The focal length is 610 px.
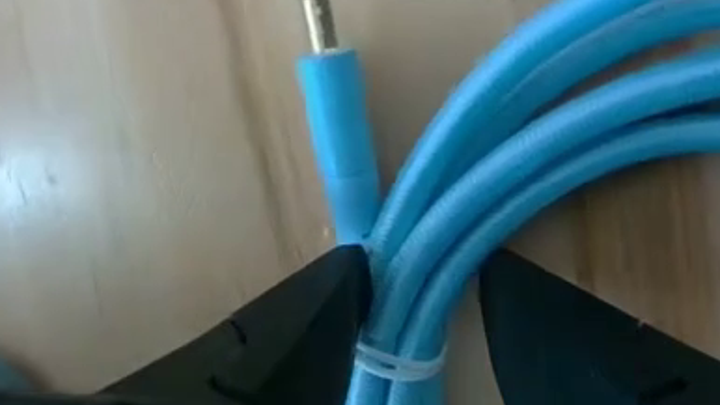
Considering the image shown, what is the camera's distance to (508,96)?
0.110 metres

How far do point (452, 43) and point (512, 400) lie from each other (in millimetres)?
68

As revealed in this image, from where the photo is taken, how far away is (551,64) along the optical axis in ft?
0.353

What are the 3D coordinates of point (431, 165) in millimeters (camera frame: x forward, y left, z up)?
(111, -13, 7)

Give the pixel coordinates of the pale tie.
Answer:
(396, 363)

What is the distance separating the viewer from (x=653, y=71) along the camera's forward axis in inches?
4.00

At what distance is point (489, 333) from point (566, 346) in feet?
0.090

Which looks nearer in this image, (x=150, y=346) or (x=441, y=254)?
(x=441, y=254)

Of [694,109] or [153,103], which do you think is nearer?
[694,109]

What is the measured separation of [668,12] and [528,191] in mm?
38

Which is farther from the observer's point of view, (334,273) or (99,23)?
(99,23)

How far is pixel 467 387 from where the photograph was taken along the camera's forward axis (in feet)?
0.416

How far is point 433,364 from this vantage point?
11.6cm

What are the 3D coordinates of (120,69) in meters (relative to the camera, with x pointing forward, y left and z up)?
(0.150, 0.061, 0.034)

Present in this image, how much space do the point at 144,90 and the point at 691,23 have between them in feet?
0.392

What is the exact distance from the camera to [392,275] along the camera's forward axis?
113 mm

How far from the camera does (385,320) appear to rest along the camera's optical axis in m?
0.113

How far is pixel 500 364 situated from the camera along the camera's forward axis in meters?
0.098

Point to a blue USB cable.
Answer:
[635,68]
